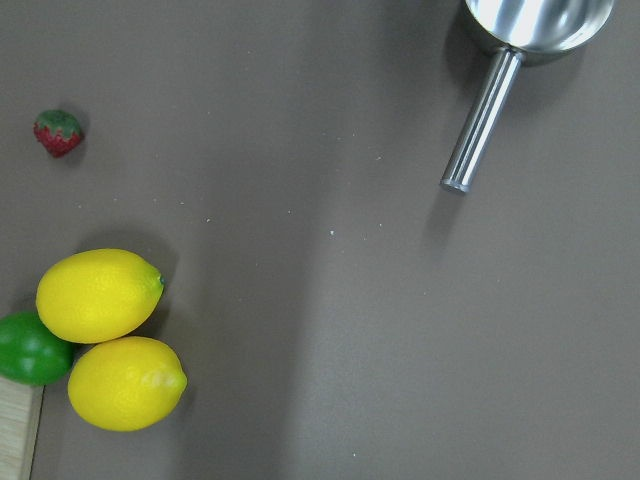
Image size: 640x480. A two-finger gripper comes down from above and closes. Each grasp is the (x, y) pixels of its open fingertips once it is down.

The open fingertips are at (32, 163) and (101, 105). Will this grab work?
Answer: Yes

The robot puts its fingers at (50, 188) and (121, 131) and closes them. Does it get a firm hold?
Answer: No

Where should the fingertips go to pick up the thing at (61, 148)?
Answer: [[61, 171], [75, 101]]

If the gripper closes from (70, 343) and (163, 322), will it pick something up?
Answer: Yes

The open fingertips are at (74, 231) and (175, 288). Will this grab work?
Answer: No

